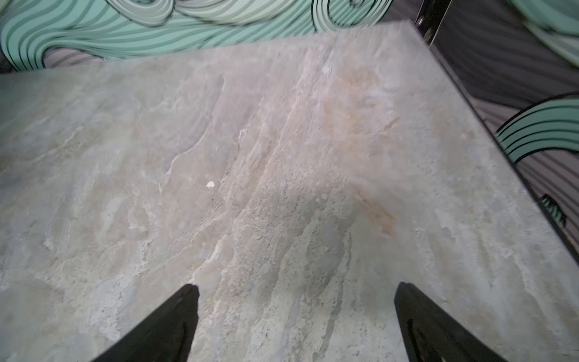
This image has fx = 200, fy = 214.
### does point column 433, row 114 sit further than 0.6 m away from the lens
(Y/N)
N

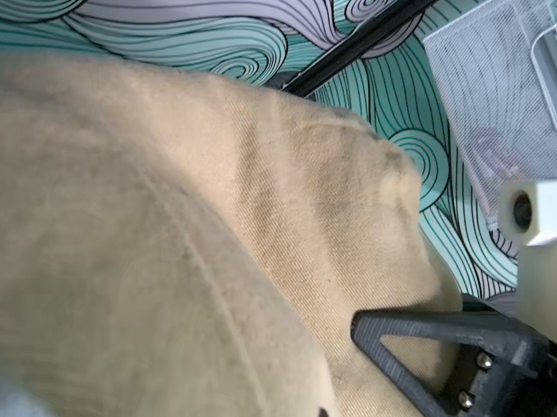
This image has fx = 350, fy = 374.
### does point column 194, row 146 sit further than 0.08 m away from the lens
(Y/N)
Y

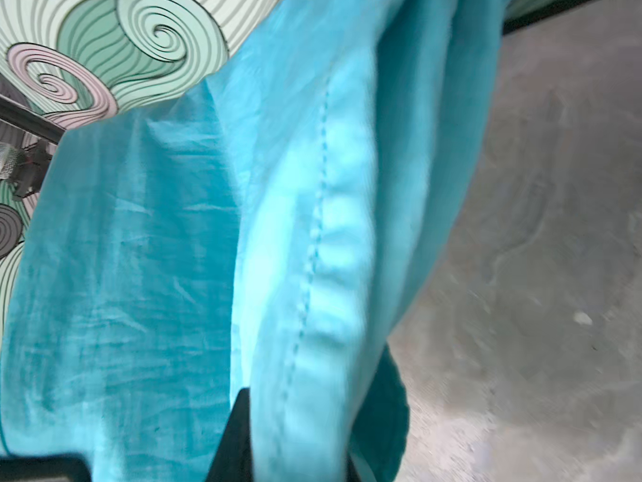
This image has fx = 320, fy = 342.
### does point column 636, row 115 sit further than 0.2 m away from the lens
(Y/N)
Y

